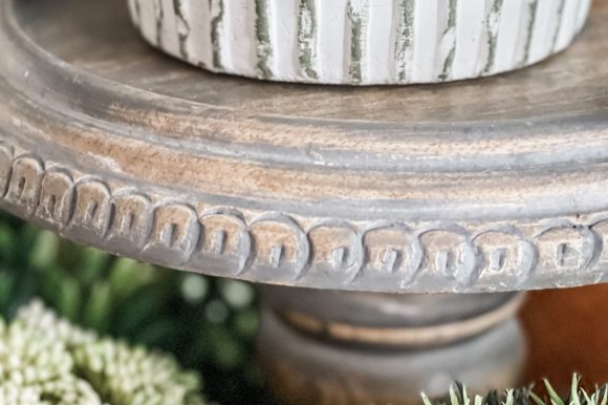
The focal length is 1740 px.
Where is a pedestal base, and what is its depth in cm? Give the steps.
Position in the image: (384, 352)
Edges: (261, 361), (523, 339)
Size in the image = sqrt((523 - 261)^2 + (361 - 339)^2) = 263 px
Real size ≈ 7.5 cm
Distance from the camera = focal length * real size / size in the image = 1740 * 7.5 / 263 = 49.6 cm
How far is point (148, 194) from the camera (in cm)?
42.9
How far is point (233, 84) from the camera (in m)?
0.45
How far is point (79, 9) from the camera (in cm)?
49.2
